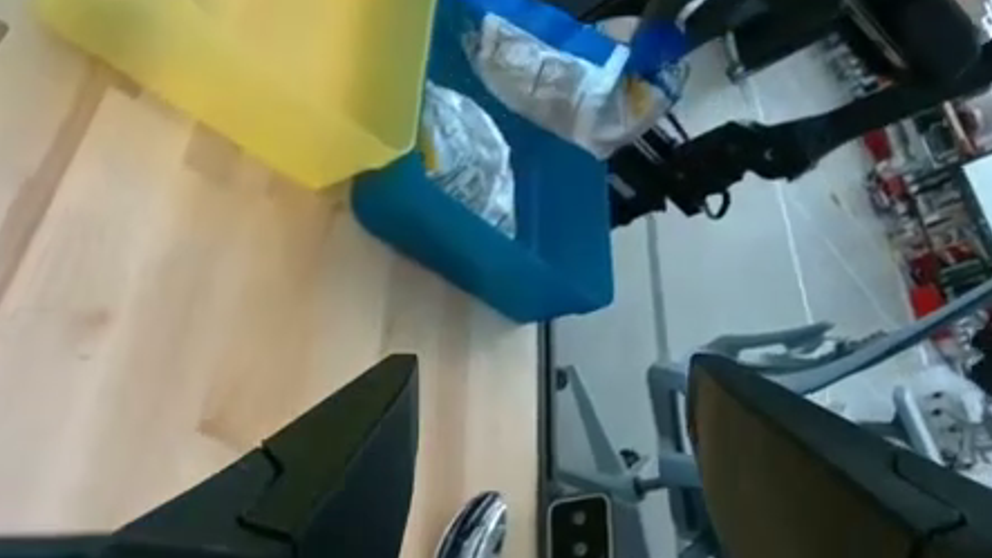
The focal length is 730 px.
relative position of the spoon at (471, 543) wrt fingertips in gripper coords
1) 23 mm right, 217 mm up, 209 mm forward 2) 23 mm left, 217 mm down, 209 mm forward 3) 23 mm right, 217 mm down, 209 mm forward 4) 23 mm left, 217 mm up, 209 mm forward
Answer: 2)
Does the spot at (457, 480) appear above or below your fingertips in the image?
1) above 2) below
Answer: 2)
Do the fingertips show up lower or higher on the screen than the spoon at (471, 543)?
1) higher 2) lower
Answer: 1)
